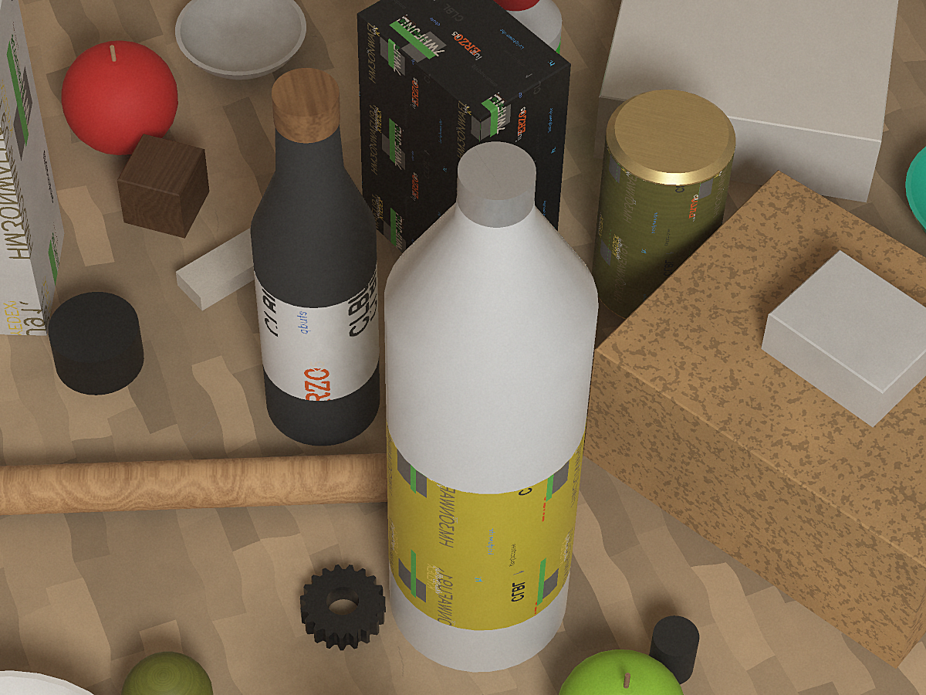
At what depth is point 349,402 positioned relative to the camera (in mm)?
1101

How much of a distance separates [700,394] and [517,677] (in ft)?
0.533

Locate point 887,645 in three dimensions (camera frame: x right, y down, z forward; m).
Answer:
(0.204, 0.143, 1.041)

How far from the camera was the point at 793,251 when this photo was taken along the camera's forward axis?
1.090 metres

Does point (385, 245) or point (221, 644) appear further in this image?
point (385, 245)

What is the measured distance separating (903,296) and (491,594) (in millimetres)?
246

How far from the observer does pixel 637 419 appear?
3.496 ft

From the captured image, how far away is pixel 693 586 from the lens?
3.533 feet

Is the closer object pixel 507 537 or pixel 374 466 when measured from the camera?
pixel 507 537

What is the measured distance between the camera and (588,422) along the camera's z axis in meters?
1.099

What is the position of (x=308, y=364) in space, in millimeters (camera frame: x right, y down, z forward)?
(-76, 9, 1069)

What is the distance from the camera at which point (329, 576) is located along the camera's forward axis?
3.488ft

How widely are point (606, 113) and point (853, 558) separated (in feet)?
1.066

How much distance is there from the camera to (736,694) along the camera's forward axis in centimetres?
104.1

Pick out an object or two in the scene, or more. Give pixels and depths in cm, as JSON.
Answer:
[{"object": "bottle", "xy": [315, 273], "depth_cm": 101.4}, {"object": "gear", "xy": [343, 624], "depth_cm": 104.7}]

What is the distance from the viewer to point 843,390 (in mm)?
1023

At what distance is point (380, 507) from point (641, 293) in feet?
0.600
